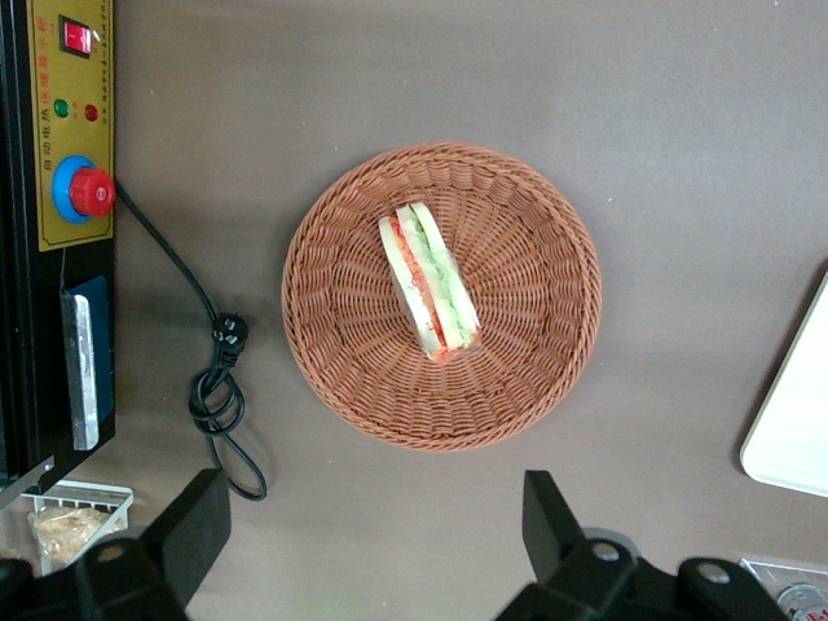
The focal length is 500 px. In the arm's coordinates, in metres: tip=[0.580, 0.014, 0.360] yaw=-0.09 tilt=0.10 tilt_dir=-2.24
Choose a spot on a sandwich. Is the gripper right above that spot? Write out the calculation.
Sandwich: at (430, 280)
Spot straight below the gripper: (418, 303)
Gap right in the image: about 0.010 m
Gap up in the image: about 0.016 m
Image right, in the arm's axes = (cos(yaw), sin(yaw)) = (cos(-0.09), sin(-0.09)) = (0.996, -0.090)
Image up, in the arm's axes = (-sin(yaw), cos(yaw)) = (0.090, 0.996)
Move = gap right * image right + gap up * image up = 0.010 * (0.996, -0.090) + 0.016 * (0.090, 0.996) = (0.011, 0.015) m
Target = tip + move = (0.580, 0.014) + (0.011, 0.015) = (0.591, 0.029) m
Distance to move = sqrt(0.011^2 + 0.015^2) = 0.019 m
Lined up (within 0.02 m)? 0.019 < 0.02, so yes
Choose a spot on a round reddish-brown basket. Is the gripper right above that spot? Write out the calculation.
Round reddish-brown basket: at (325, 337)
Spot straight below the gripper: (418, 303)
Gap right in the image: about -0.099 m
Gap up in the image: about -0.054 m
Image right, in the arm's axes = (cos(yaw), sin(yaw)) = (cos(-0.09), sin(-0.09)) = (0.996, -0.090)
Image up, in the arm's axes = (-sin(yaw), cos(yaw)) = (0.090, 0.996)
Move = gap right * image right + gap up * image up = -0.099 * (0.996, -0.090) + (-0.054) * (0.090, 0.996) = (-0.103, -0.045) m
Target = tip + move = (0.580, 0.014) + (-0.103, -0.045) = (0.477, -0.031) m
Distance to move = sqrt((-0.103)^2 + (-0.045)^2) = 0.112 m
Lined up (within 0.02 m)? 0.112 >= 0.02, so no
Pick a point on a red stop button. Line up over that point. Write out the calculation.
Red stop button: at (89, 194)
Spot straight below the gripper: (418, 303)
Gap right in the image: about -0.282 m
Gap up in the image: about 0.090 m
Image right, in the arm's axes = (cos(yaw), sin(yaw)) = (cos(-0.09), sin(-0.09)) = (0.996, -0.090)
Image up, in the arm's axes = (-sin(yaw), cos(yaw)) = (0.090, 0.996)
Move = gap right * image right + gap up * image up = -0.282 * (0.996, -0.090) + 0.090 * (0.090, 0.996) = (-0.273, 0.115) m
Target = tip + move = (0.580, 0.014) + (-0.273, 0.115) = (0.307, 0.129) m
Distance to move = sqrt((-0.273)^2 + 0.115^2) = 0.296 m
Lined up already (within 0.02 m)? 0.296 >= 0.02, so no
